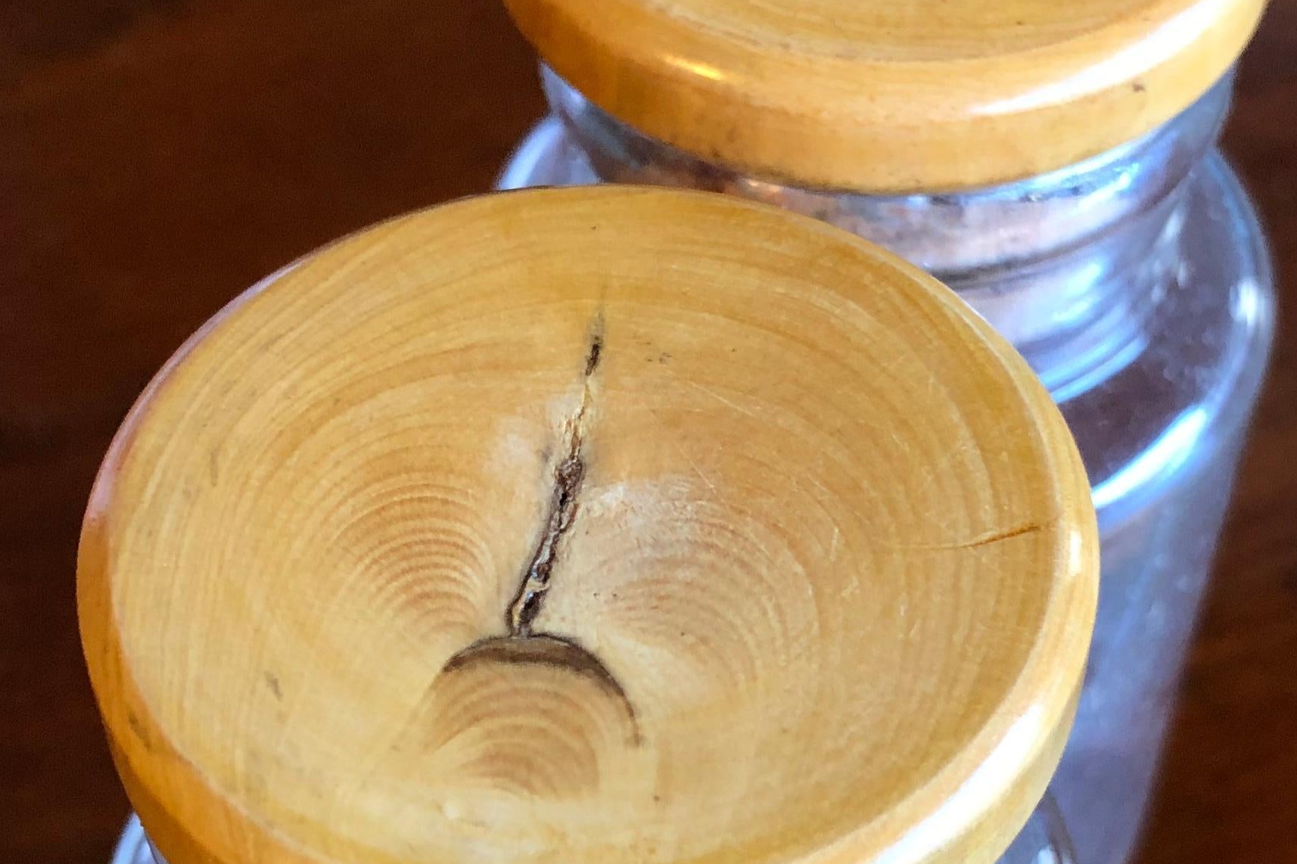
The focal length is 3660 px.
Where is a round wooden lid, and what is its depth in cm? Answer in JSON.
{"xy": [584, 611], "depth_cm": 19.0}
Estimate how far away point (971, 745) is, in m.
0.19
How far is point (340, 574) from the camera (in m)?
0.19
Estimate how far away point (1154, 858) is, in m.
0.29
